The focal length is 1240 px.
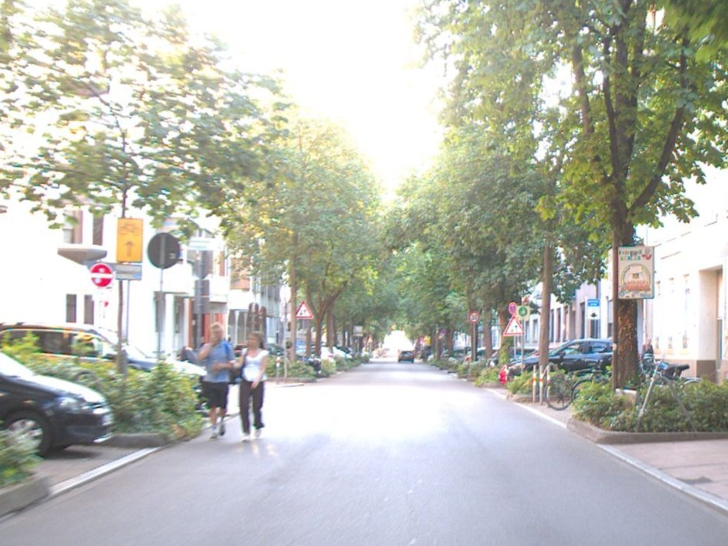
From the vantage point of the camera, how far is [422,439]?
2035 cm

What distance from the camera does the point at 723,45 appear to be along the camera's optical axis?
9.22 metres

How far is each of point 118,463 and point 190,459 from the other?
127 cm

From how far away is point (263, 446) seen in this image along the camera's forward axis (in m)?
18.9

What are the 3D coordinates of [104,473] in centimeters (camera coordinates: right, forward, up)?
(-305, 1496, -226)

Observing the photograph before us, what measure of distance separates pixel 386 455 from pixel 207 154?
499 centimetres

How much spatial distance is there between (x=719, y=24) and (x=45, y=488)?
7470mm

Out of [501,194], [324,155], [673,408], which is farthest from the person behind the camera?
[324,155]

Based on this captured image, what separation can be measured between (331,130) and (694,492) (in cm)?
3732

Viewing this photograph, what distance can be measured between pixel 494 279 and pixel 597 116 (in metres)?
25.1

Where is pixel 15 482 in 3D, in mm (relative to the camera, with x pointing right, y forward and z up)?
(-3183, 11727, -1846)

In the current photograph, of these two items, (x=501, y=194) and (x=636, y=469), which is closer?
(x=636, y=469)

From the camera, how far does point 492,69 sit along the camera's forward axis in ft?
60.8

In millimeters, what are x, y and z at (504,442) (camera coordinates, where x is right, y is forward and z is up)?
(2286, 19898, -2614)

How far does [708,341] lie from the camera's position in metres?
39.7

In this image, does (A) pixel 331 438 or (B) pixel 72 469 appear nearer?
(B) pixel 72 469

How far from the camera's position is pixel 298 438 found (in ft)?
67.4

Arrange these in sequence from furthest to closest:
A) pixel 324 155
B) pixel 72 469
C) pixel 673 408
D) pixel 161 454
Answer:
pixel 324 155, pixel 673 408, pixel 161 454, pixel 72 469

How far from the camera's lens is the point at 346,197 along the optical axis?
51.0 metres

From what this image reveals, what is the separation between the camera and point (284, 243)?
52764 millimetres

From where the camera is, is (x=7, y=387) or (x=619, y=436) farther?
(x=619, y=436)

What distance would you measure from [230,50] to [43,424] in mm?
6643

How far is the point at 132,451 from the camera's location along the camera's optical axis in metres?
17.9
